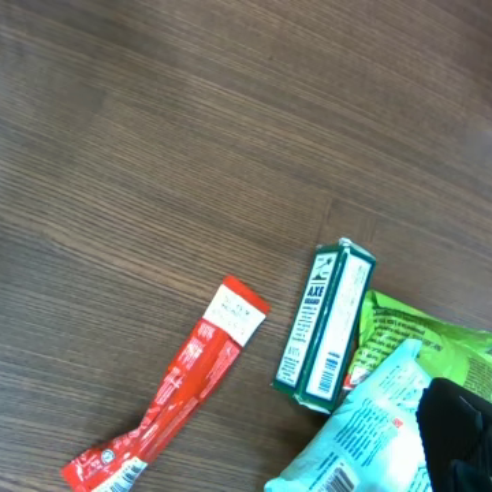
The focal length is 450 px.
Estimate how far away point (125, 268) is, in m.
0.261
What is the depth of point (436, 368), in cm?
27.0
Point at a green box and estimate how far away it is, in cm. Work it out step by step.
Location: (324, 334)
Endpoints: (302, 404), (354, 244)
Size in pixels = √((354 − 302)² + (404 − 244)²) = 168 px
Physical size ≈ 9.7 cm
Distance = focal length × physical size ÷ size in pixels = 450 × 9.7 ÷ 168 = 26.0 cm
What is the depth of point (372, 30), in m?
0.329
